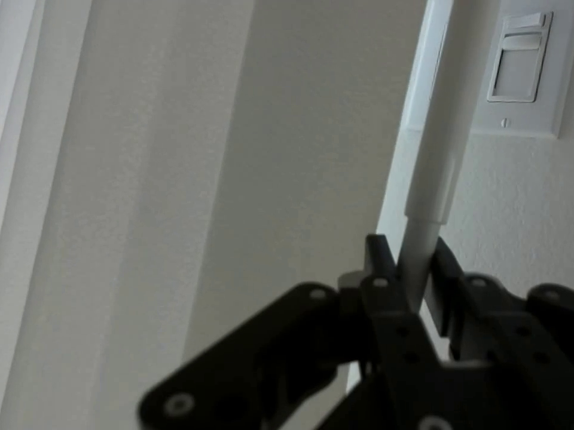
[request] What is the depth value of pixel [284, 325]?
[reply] 10.6 cm
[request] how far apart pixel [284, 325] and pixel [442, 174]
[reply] 7.5 cm
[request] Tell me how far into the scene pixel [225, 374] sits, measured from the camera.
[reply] 9.1 cm
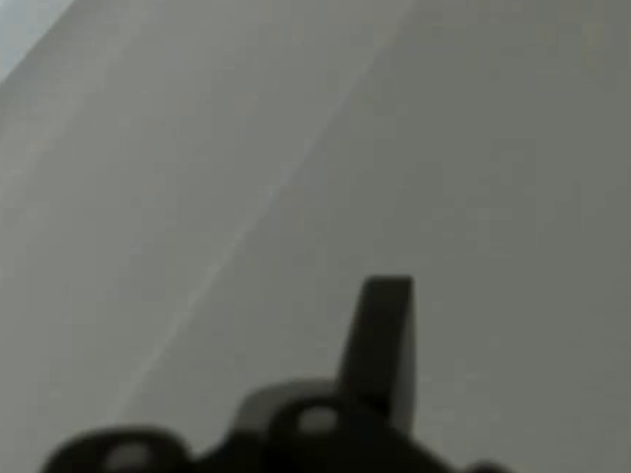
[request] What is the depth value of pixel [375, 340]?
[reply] 13.6 cm
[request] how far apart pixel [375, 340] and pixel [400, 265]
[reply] 24.3 cm
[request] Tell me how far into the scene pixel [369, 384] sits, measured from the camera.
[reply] 12.8 cm
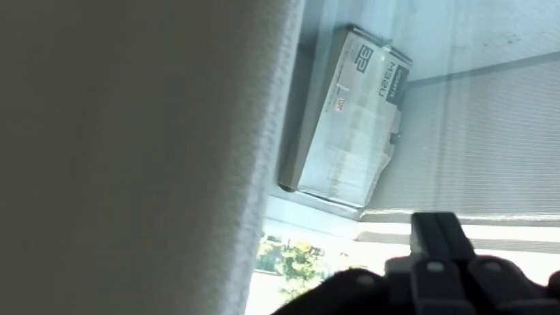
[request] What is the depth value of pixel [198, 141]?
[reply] 22.6 cm
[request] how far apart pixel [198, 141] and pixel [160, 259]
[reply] 5.3 cm
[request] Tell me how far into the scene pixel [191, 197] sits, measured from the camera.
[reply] 22.2 cm
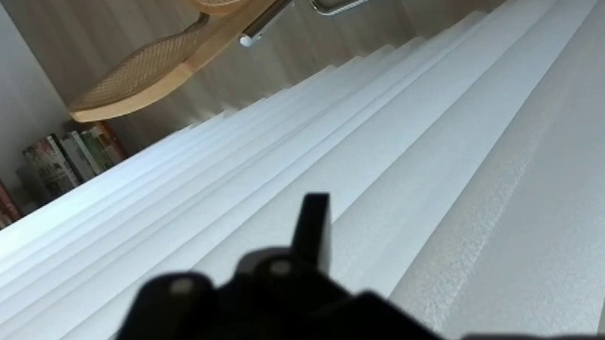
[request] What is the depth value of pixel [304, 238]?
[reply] 13.3 cm
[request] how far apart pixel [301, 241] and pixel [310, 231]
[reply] 0.5 cm
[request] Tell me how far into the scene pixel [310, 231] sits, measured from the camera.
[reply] 13.5 cm
